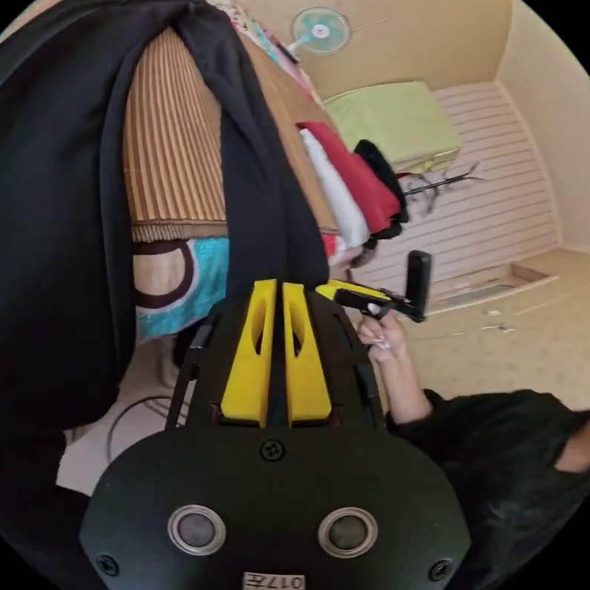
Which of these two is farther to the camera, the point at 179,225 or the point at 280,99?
the point at 280,99

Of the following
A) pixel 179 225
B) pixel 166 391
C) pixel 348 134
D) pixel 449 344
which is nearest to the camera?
pixel 179 225

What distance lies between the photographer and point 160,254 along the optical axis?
15.1 centimetres

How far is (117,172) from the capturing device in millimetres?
102

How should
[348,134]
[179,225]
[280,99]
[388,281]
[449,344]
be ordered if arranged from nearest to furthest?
[179,225] < [280,99] < [449,344] < [348,134] < [388,281]

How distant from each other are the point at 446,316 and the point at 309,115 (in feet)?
4.975

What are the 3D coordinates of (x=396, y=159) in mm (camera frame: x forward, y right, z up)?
(1591, 966, 1247)

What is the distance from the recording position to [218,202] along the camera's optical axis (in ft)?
0.690

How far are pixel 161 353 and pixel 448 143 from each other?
2.613 m

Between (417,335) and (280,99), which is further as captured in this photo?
(417,335)

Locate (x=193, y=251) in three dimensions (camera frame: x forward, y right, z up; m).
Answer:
(0.181, -0.095, 0.041)

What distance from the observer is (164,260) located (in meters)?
0.154

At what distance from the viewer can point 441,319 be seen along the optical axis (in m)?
1.308

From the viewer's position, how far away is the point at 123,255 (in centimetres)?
11.3

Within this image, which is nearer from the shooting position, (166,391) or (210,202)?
(210,202)

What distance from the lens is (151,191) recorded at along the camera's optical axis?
141mm

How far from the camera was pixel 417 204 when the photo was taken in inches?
74.88

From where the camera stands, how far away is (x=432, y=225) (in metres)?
1.909

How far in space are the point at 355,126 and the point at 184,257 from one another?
7.313 ft

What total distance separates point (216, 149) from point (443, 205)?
94.51 inches

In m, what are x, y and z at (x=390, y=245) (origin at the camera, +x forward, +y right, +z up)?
(2.218, 1.100, 0.559)

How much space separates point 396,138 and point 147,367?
243.8 cm

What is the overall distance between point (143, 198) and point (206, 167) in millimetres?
96
